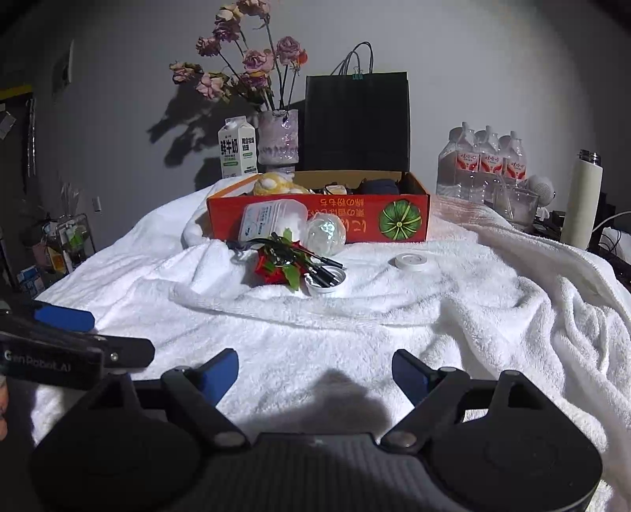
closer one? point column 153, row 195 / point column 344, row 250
The nearer one is point column 344, row 250.
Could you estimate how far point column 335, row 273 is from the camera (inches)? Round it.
12 inches or so.
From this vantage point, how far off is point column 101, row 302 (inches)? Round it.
Point column 101, row 302 sits about 11 inches away.
